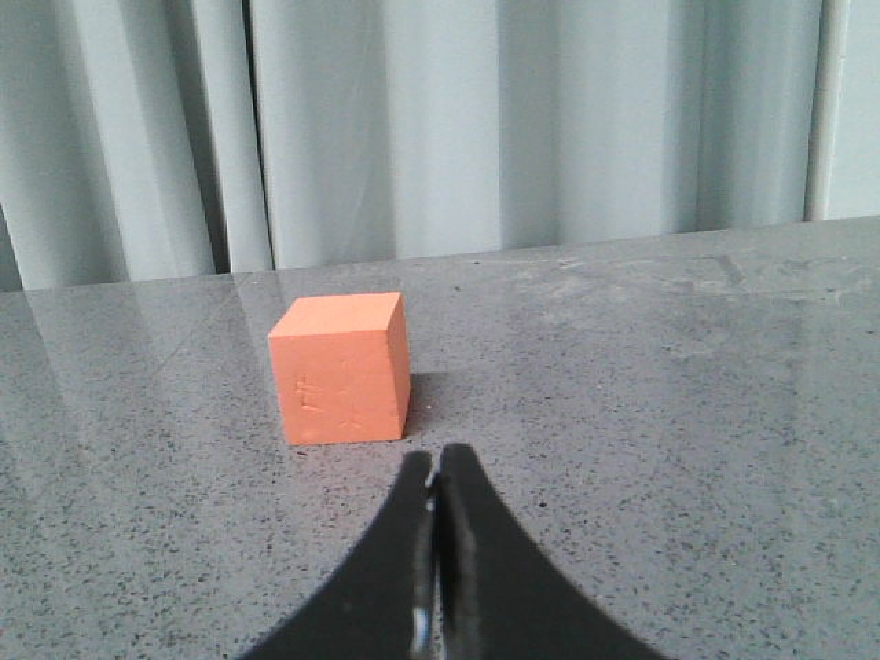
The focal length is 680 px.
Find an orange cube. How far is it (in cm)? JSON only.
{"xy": [337, 347], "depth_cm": 32.9}
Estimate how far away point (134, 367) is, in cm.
47.5
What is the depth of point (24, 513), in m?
0.318
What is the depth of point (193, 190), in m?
0.670
